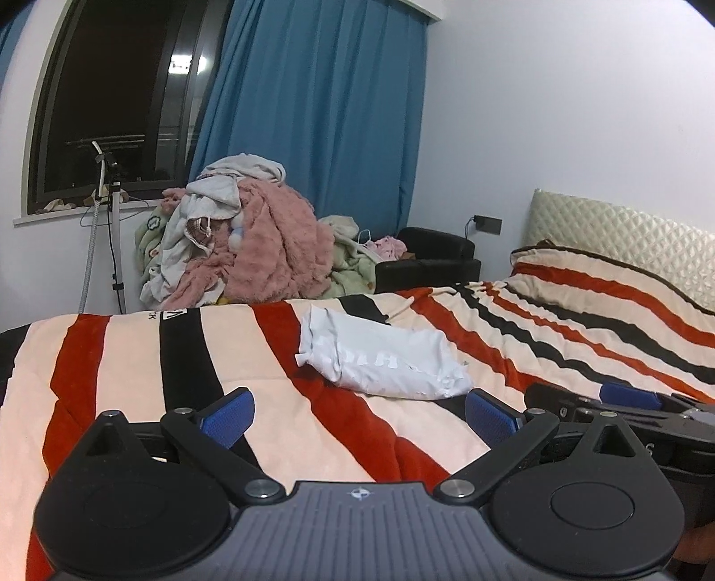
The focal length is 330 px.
The actual distance between the surface at (575, 236) and the surface at (434, 451) is close to 1.3 m.
Relative to the camera, the surface at (575, 236) sits at a depth of 1.2 m.
The 3D distance between the surface at (215, 90) and the surface at (420, 154) comes to 1.4 m.
